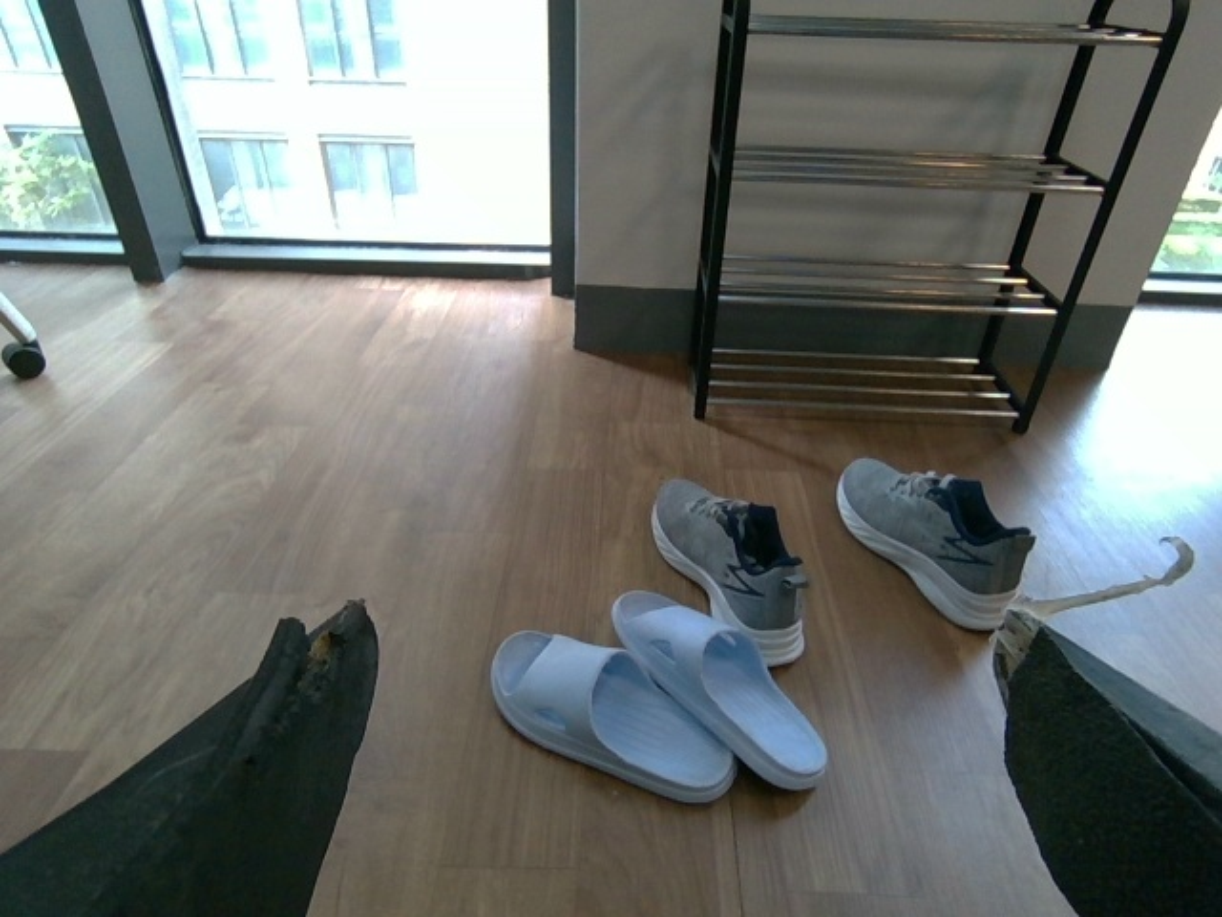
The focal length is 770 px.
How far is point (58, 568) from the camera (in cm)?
84.9
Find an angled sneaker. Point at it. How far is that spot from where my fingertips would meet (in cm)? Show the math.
Where the fingertips would meet: pixel (677, 630), depth ≈ 10.2 cm
Angled sneaker: pixel (722, 543), depth ≈ 78.0 cm
Forward = object depth − fingertip depth = 78.0 − 10.2 = 67.8 cm
Right of the fingertips ≈ 10.6 cm
Down from the fingertips ≈ 5.4 cm
Total distance = √(forward² + right² + down²) = √(67.8² + 10.6² + 5.4²) = 68.8 cm
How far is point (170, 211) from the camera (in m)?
1.621
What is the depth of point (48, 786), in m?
0.619
